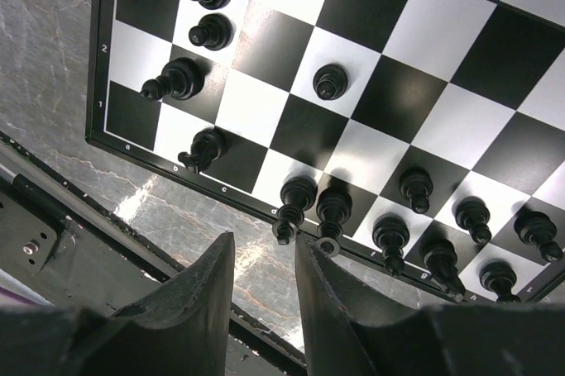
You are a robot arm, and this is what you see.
Is the chessboard at (x=473, y=99) within a radius of 50 millimeters around the gripper fingertips? Return a boolean.
Answer: False
Operator question: is the black pawn at (x=534, y=227) on the right of the gripper? Return a boolean.
Answer: True
Along the approach direction, how far must the gripper still advance to reach the black pawn at (x=534, y=227) in mm? Answer in a sentence.
Answer: Along where the gripper points, the separation between its tips and the black pawn at (x=534, y=227) is 15 millimeters.
